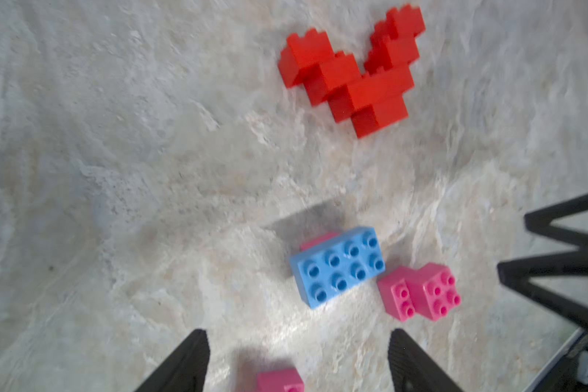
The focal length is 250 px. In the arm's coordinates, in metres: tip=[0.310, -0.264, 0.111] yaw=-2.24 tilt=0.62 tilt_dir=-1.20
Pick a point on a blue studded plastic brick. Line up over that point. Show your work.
Blue studded plastic brick: pixel (345, 260)
Going straight down, the gripper lands at: (255, 275)
Gap right in the image ≈ 0.055 m
Gap up in the image ≈ 0.013 m
Image right, in the arm's axes = (cos(yaw), sin(yaw)) = (cos(-2.24), sin(-2.24)) = (-0.620, -0.784)
Image up, in the arm's axes = (-sin(yaw), cos(yaw)) = (0.784, -0.620)
Move = gap right × image right + gap up × image up = 0.055 × (-0.620, -0.784) + 0.013 × (0.784, -0.620) = (-0.024, -0.051) m
Goal = tip + move = (0.310, -0.264) + (-0.024, -0.051) = (0.286, -0.315) m
Distance to move = √((-0.024)² + (-0.051)²) = 0.056 m
Lined up before moving (within 0.02 m)? 0.056 ≥ 0.02, so no
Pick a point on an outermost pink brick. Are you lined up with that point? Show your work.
Outermost pink brick: pixel (421, 291)
Going straight down, the gripper lands at: (255, 275)
Gap right in the image ≈ 0.128 m
Gap up in the image ≈ -0.016 m
Image right, in the arm's axes = (cos(yaw), sin(yaw)) = (cos(-2.24), sin(-2.24)) = (-0.620, -0.784)
Image up, in the arm's axes = (-sin(yaw), cos(yaw)) = (0.784, -0.620)
Move = gap right × image right + gap up × image up = 0.128 × (-0.620, -0.784) + (-0.016) × (0.784, -0.620) = (-0.092, -0.090) m
Goal = tip + move = (0.310, -0.264) + (-0.092, -0.090) = (0.218, -0.354) m
Distance to move = √((-0.092)² + (-0.090)²) = 0.129 m
Lined up (within 0.02 m)? 0.129 ≥ 0.02, so no
